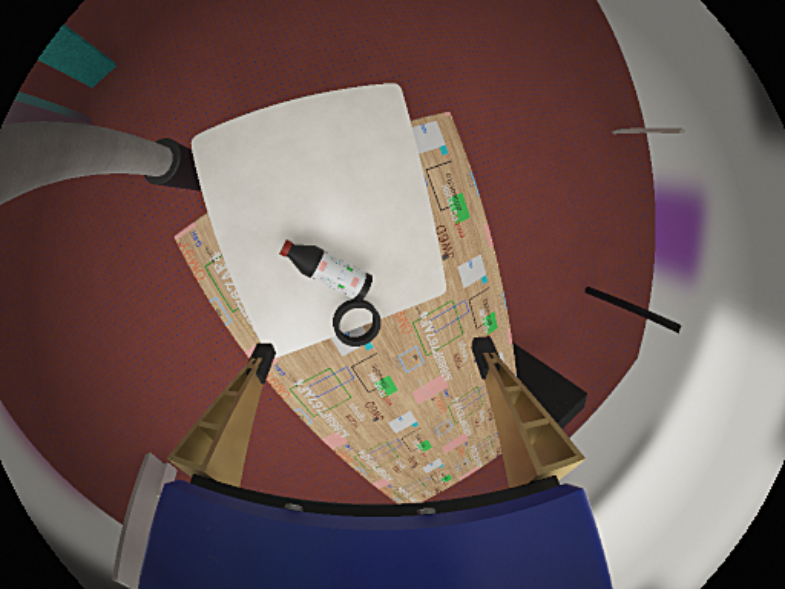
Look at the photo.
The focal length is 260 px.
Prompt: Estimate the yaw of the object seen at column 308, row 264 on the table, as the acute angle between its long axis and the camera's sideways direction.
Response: About 32 deg

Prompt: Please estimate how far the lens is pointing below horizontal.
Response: About 64 deg

